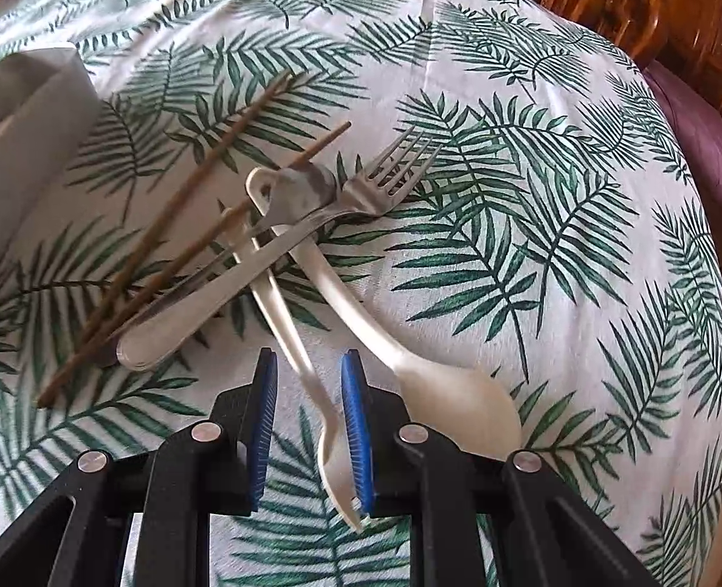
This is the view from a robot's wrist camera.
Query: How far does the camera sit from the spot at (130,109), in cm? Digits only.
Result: 19.0
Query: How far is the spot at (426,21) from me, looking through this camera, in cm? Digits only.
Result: 27.6
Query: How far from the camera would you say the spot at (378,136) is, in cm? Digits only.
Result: 19.9
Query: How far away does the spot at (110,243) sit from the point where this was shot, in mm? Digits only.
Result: 152
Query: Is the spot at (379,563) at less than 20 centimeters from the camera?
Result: Yes.
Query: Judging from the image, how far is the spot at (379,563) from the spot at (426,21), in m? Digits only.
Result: 0.389
